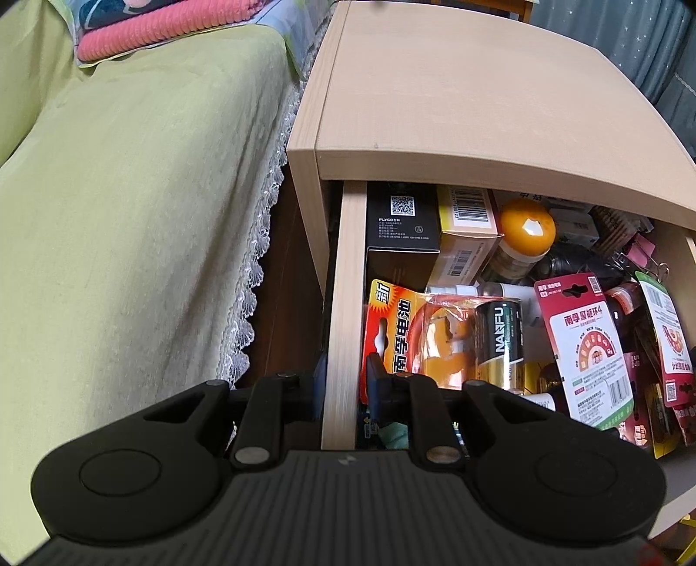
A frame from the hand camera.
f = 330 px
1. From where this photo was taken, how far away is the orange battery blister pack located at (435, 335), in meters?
Approximately 0.209m.
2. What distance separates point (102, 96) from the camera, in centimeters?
Roughly 39.4cm.
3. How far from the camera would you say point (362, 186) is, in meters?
It's 0.193m away.
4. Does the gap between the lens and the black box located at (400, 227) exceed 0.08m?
Yes
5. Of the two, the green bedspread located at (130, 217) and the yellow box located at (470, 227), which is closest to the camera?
The yellow box is nearer the lens.
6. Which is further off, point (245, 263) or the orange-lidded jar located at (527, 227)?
Point (245, 263), it's more distant.
